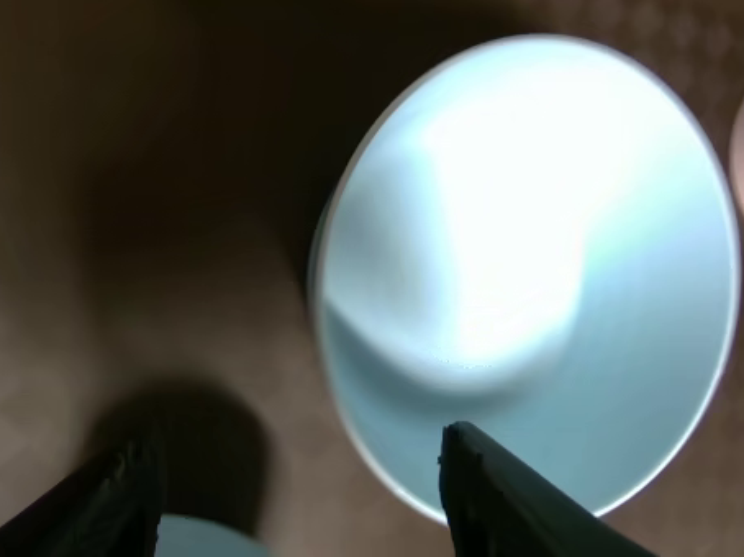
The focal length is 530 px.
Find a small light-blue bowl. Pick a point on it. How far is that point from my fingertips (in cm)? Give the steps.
Where the fingertips would meet: at (292, 451), depth ≈ 9.5 cm
Small light-blue bowl: at (525, 279), depth ≈ 17.8 cm
Ahead = object depth − fingertip depth = 17.8 − 9.5 = 8.3 cm
Right of the fingertips ≈ 7.7 cm
Down from the fingertips ≈ -2.8 cm
Total distance = √(ahead² + right² + down²) = √(8.3² + 7.7² + (-2.8)²) = 11.7 cm
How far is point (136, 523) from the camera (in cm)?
8.1
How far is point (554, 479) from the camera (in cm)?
14.3
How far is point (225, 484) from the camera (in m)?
0.16
